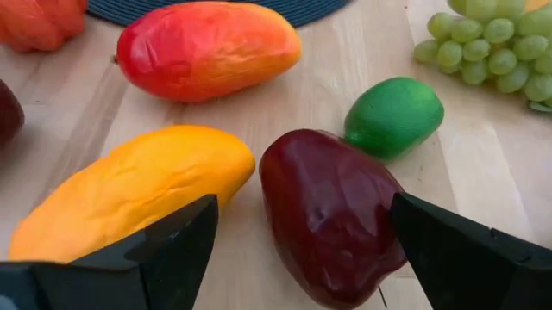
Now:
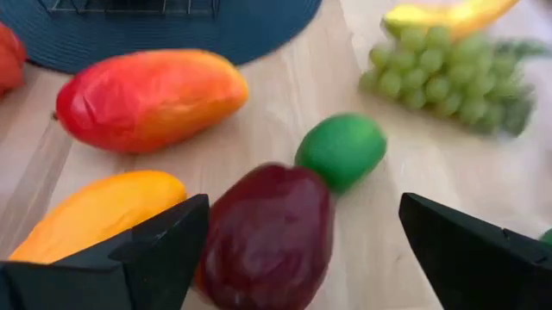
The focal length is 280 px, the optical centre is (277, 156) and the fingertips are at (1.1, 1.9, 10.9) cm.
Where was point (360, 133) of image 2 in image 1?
[420, 95]
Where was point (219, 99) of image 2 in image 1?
[273, 54]
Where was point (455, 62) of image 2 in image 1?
[525, 34]
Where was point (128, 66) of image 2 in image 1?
[188, 12]
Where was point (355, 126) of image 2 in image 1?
[415, 88]
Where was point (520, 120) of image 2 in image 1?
out of view
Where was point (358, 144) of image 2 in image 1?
[418, 105]
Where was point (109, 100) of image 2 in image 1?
[169, 44]
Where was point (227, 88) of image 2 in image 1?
[281, 43]
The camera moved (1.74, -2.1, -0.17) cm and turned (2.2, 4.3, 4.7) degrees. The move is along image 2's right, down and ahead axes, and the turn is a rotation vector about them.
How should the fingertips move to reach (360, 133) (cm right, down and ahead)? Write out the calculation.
In image 1: (420, 95)
Lens distortion: small
Corrected for the turn = (420, 95) rotated by (-2.2, -4.3, -4.7) degrees = (389, 98)
Parallax in y = 98 - 133 = -35 px
Pixels from centre = 98 - 156 = -58 px
Depth = (focal length * move down - pixels from centre * move ahead) / parallax = (280 * (-2.1) - (-58) * (-0.17)) / (-35) = (-588 - 9.86) / (-35) = -597.86 / (-35) = 17.1 cm
Right of the camera = (x - centre x) * depth / focal length = (360 - 277) * 17.1 / 280 = 5.1 cm
Down from the camera = (y - centre y) * depth / focal length = (133 - 156) * 17.1 / 280 = -1.4 cm
From the fingertips = (right, down, depth) - fingertips = (5.1, -1.4, 17.1) - (1.1, 1.9, 10.9) = (4.0, -3.3, 6.2) cm
Between the fingers? no
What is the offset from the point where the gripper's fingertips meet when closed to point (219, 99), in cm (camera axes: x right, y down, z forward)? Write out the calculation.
In image 1: (273, 54)
Lens distortion: small
Corrected for the turn = (273, 54) rotated by (-2.2, -4.3, -4.7) degrees = (244, 67)
Parallax in y = 67 - 99 = -32 px
Pixels from centre = 67 - 156 = -89 px
Depth = (focal length * move down - pixels from centre * move ahead) / parallax = (280 * (-2.1) - (-89) * (-0.17)) / (-32) = (-588 - 15.13) / (-32) = -603.13 / (-32) = 18.8 cm
Right of the camera = (x - centre x) * depth / focal length = (219 - 277) * 18.8 / 280 = -3.9 cm
Down from the camera = (y - centre y) * depth / focal length = (99 - 156) * 18.8 / 280 = -3.8 cm
From the fingertips = (right, down, depth) - fingertips = (-3.9, -3.8, 18.8) - (1.1, 1.9, 10.9) = (-5.0, -5.7, 7.9) cm
Between the fingers? no
